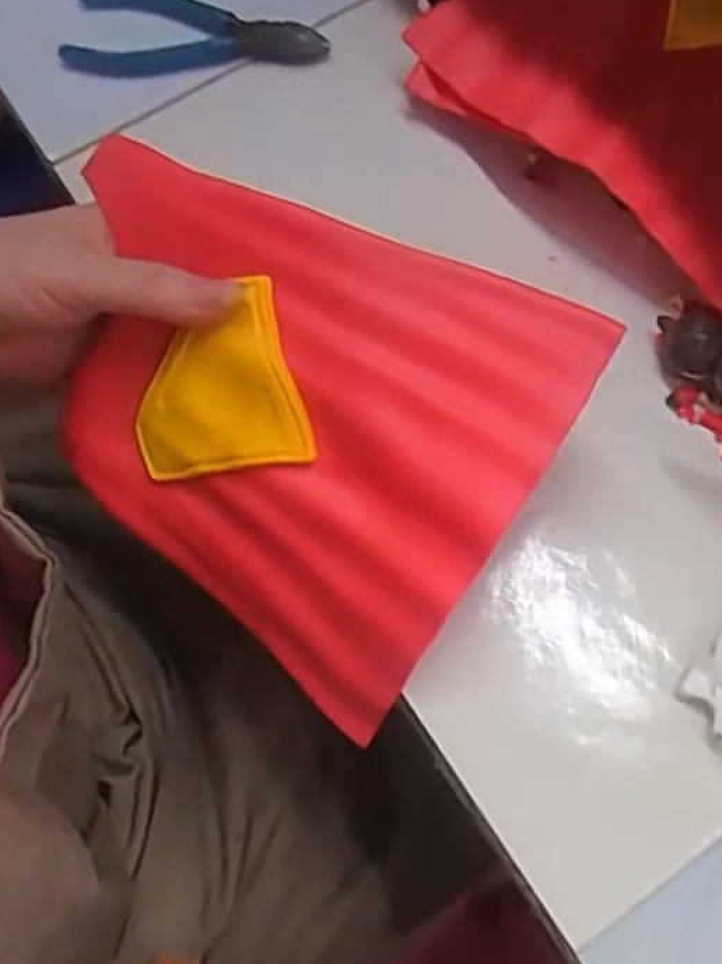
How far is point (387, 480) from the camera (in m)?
0.308
